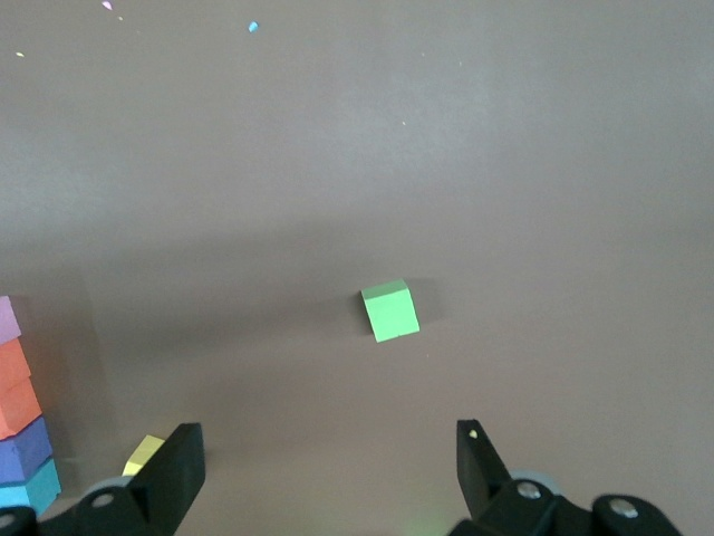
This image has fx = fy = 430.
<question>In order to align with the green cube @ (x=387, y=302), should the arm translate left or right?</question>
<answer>right</answer>
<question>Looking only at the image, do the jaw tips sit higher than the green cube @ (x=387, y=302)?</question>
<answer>no</answer>
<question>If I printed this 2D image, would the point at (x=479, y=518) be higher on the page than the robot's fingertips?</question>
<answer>no</answer>
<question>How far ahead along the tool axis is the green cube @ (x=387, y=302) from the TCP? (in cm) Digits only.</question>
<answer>39</answer>
